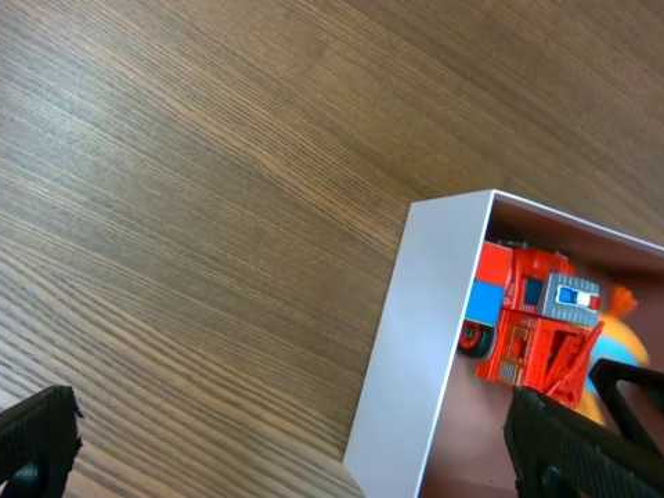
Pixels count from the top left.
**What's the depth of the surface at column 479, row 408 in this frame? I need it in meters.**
0.343 meters.

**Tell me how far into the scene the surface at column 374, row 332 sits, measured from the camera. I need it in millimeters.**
318 millimeters.

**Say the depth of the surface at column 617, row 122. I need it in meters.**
0.378 meters.

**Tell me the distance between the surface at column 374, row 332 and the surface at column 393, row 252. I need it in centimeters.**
5.8 centimeters.

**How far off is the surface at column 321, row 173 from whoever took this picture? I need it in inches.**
12.0 inches.

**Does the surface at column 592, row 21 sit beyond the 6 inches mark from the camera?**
Yes.

